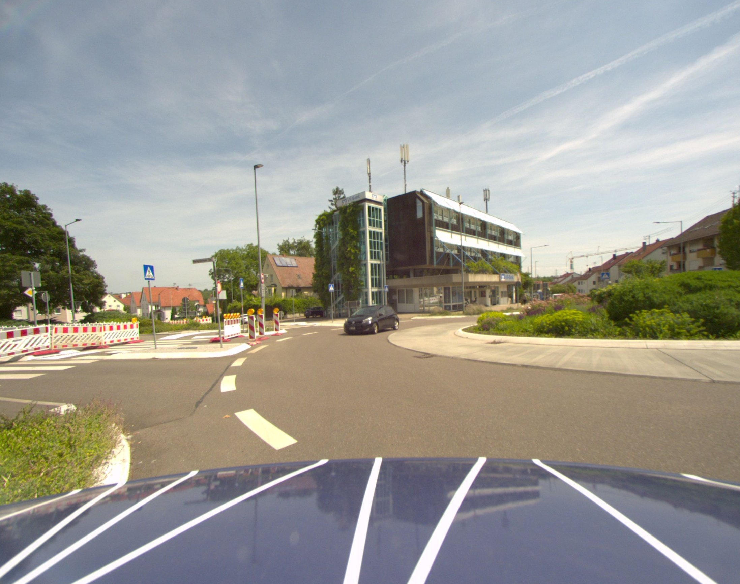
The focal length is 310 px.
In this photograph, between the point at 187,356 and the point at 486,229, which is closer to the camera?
the point at 187,356

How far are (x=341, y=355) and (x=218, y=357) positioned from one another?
13.2 ft

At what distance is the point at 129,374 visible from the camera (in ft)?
28.3

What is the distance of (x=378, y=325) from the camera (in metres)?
15.8

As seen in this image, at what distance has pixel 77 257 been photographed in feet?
99.5

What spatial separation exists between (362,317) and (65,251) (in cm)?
3199

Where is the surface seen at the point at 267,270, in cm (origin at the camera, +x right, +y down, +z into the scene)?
(-1963, -409, 6044)

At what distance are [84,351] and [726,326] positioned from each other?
22.8 m

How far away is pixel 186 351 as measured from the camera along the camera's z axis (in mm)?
11849

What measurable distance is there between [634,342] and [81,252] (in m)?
44.7

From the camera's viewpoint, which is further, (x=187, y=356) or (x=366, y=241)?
(x=366, y=241)

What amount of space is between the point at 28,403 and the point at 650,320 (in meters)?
14.4

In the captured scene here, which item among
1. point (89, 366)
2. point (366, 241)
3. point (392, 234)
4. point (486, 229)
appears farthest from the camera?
point (486, 229)

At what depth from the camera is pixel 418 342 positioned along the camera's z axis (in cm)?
1180

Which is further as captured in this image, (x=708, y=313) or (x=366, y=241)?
(x=366, y=241)

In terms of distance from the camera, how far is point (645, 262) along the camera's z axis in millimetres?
58745

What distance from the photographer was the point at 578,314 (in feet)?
31.5

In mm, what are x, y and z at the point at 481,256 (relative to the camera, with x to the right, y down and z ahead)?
(13729, -4301, 37364)

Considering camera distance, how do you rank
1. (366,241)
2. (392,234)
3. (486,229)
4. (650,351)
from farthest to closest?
(486,229) → (392,234) → (366,241) → (650,351)

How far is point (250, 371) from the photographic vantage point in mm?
8055

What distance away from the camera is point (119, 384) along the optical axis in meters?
7.34

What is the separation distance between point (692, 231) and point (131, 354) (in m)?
71.2

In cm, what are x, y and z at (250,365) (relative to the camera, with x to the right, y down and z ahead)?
(-341, 213, 889)
